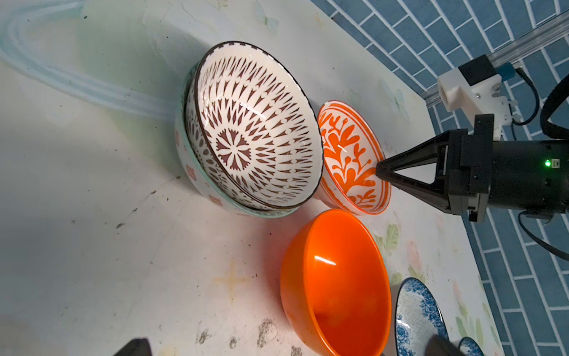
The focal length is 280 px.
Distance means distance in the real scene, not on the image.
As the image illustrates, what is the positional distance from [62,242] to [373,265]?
0.761ft

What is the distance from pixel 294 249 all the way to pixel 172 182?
0.103 meters

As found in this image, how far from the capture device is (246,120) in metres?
0.243

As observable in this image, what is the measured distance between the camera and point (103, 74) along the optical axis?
0.202m

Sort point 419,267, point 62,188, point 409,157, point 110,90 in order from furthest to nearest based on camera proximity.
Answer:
point 419,267 > point 409,157 > point 110,90 > point 62,188

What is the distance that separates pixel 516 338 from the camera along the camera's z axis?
60.6 cm

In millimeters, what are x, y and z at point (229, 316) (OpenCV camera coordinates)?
(-41, 96, 209)

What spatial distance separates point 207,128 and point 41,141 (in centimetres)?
9.6

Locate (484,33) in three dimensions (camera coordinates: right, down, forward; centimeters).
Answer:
(46.0, -31.0, 65.2)

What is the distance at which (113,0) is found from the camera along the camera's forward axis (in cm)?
22.6

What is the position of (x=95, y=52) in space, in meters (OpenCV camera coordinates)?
(-0.134, -0.084, 0.204)

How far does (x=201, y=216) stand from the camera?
21.8cm

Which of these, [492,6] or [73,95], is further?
[492,6]

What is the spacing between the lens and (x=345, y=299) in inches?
10.25

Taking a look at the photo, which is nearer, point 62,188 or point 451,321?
point 62,188

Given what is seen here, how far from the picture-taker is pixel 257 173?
9.28 inches

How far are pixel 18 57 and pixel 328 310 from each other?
0.925 feet

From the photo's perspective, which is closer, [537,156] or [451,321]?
[537,156]

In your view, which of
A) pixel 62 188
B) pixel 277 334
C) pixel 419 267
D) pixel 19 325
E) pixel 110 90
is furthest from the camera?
pixel 419 267

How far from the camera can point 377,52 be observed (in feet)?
2.156

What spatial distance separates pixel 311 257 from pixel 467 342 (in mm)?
258

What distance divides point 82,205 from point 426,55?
0.758 meters

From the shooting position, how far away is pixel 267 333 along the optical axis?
22.6 cm
